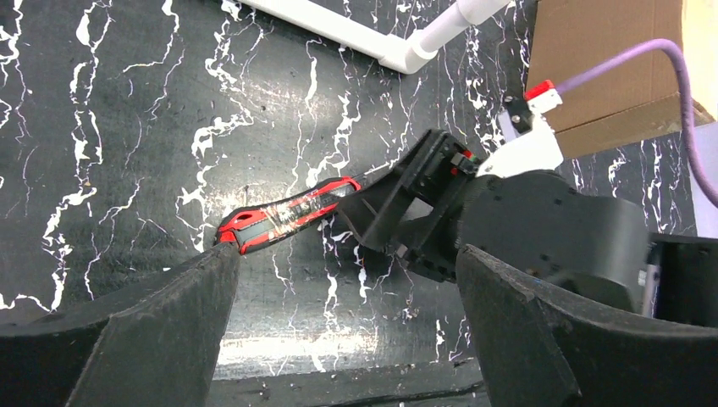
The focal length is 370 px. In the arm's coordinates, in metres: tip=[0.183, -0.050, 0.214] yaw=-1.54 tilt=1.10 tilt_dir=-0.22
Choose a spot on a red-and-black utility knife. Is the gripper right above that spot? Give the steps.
Red-and-black utility knife: pixel (257, 225)
Going straight down, the gripper lands at: (250, 261)
Offset right in the picture ≈ 0.002 m
Offset up in the picture ≈ 0.030 m
Picture right, in the arm's axes = (cos(yaw), sin(yaw)) = (cos(-1.54), sin(-1.54)) = (0.031, -1.000)
Picture up, in the arm's axes = (-sin(yaw), cos(yaw)) = (1.000, 0.031)
Move = offset right * picture right + offset up * picture up = 0.002 * (0.031, -1.000) + 0.030 * (1.000, 0.031) = (0.030, -0.001) m
Goal = tip + move = (0.183, -0.050) + (0.030, -0.001) = (0.213, -0.051) m
Length of the move = sqrt(0.030^2 + (-0.001)^2) = 0.030 m
Lined up (within 0.02 m)? 0.030 >= 0.02, so no
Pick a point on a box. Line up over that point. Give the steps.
Box: pixel (619, 110)
Going straight down, the gripper lands at: (250, 261)
Offset right in the picture ≈ 0.348 m
Offset up in the picture ≈ 0.158 m
Picture right, in the arm's axes = (cos(yaw), sin(yaw)) = (cos(-1.54), sin(-1.54)) = (0.031, -1.000)
Picture up, in the arm's axes = (-sin(yaw), cos(yaw)) = (1.000, 0.031)
Move = offset right * picture right + offset up * picture up = 0.348 * (0.031, -1.000) + 0.158 * (1.000, 0.031) = (0.169, -0.343) m
Goal = tip + move = (0.183, -0.050) + (0.169, -0.343) = (0.352, -0.393) m
Length of the move = sqrt(0.169^2 + (-0.343)^2) = 0.382 m
Already lined up (within 0.02 m)? 0.382 >= 0.02, so no
